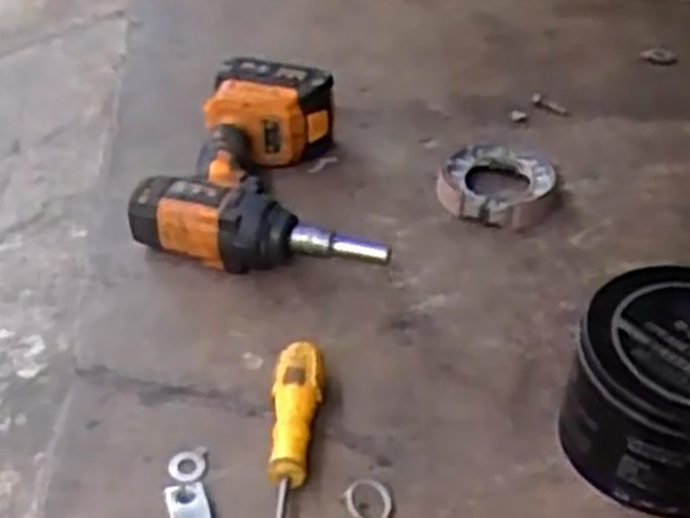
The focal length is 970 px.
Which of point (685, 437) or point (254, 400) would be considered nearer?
point (685, 437)

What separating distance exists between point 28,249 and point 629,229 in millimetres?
539

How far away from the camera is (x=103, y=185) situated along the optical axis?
0.911 metres

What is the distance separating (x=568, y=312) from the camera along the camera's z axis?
0.773m

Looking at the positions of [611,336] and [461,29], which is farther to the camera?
[461,29]

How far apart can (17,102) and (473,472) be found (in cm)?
75.5

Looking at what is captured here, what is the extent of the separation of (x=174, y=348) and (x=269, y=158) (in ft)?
0.944

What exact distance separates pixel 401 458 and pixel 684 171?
501mm

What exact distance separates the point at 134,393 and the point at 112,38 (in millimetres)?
683

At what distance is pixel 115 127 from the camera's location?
103.5cm

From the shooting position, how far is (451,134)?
1.012 metres

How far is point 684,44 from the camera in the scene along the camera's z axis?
1.244 metres

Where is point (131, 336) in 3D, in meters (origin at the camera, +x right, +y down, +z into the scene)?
(-0.162, 0.059, 0.728)

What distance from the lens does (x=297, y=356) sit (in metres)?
0.674

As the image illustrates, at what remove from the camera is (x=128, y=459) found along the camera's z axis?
0.630m

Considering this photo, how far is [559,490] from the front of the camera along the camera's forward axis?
62.4 centimetres

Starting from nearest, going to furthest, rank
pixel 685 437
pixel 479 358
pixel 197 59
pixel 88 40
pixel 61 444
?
pixel 685 437 → pixel 61 444 → pixel 479 358 → pixel 197 59 → pixel 88 40

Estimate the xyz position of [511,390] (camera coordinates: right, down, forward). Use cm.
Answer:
(11.8, 9.4, 69.8)

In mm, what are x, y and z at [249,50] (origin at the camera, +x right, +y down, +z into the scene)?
(-115, -249, 1180)

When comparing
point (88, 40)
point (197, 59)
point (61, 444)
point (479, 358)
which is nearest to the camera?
point (61, 444)

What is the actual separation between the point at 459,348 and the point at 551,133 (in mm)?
374

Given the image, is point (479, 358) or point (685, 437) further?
point (479, 358)

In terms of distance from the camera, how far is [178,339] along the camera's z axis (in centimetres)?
72.4
